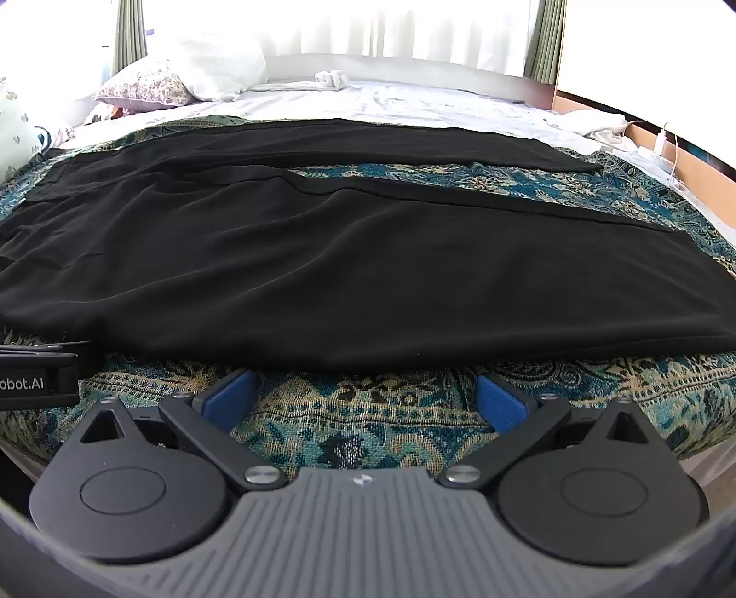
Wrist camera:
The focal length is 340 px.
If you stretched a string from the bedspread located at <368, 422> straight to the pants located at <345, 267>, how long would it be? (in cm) Somewhere around 8.8cm.
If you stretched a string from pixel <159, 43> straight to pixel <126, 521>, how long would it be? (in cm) Somewhere around 206.2cm.
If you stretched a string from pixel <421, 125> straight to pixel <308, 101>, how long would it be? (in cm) Somewhere around 39.8cm.
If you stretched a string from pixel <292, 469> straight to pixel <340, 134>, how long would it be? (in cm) Somewhere around 47.7cm.
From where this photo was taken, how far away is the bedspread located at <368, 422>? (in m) 0.133m.
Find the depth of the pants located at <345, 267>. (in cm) Depth: 18.9cm.
